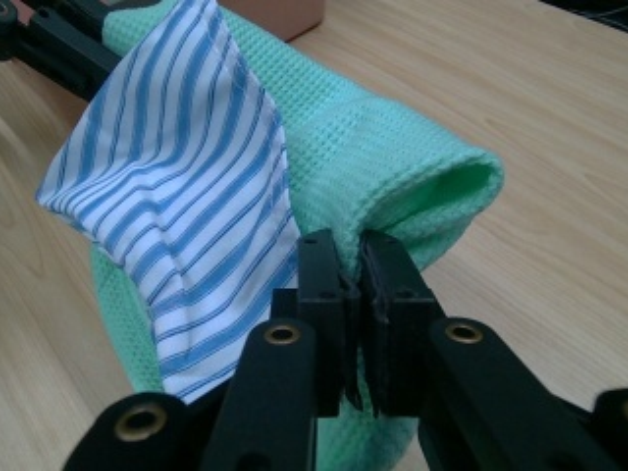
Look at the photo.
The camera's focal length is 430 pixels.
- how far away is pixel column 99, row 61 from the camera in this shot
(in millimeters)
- 140 mm.
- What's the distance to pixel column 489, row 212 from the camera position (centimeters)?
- 26.2 cm.
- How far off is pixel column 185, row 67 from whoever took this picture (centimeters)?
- 11.9 cm.
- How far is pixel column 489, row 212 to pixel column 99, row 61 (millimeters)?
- 221 mm.
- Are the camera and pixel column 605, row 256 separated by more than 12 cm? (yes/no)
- Yes.
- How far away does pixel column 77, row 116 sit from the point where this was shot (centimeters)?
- 31.4 cm.
